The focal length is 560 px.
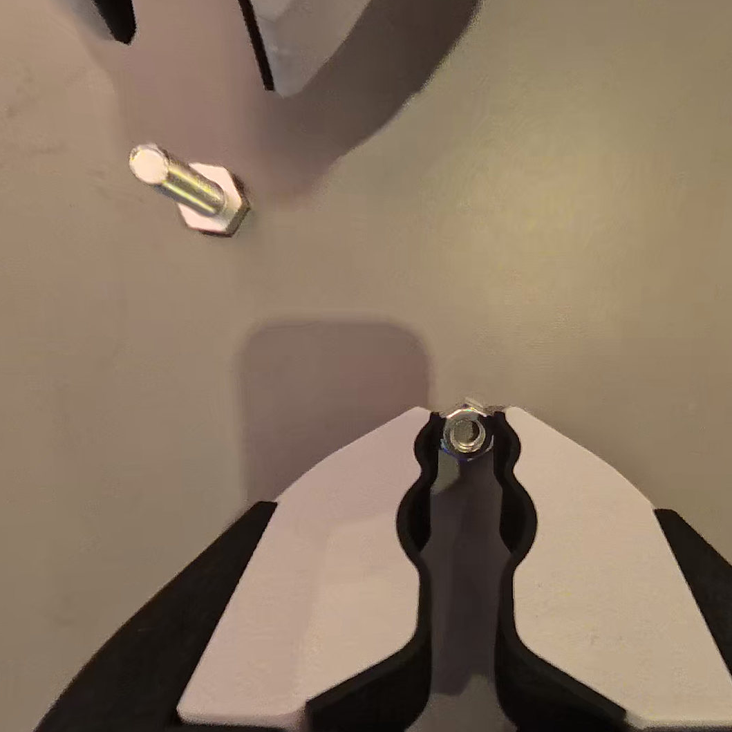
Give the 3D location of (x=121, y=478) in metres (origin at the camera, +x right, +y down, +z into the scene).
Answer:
(-0.062, 0.032, 0.160)

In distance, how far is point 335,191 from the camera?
5.69 inches

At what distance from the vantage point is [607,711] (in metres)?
0.05

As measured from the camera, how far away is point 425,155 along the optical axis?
0.14m

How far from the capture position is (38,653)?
169mm

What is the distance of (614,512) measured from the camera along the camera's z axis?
0.09 m

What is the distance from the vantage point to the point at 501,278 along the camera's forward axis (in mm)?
140

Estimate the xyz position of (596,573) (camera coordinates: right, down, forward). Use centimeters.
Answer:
(3.4, 3.1, 7.3)

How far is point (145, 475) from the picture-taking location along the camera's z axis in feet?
0.52

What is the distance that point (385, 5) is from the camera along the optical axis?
0.14 meters

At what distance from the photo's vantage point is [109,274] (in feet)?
0.51
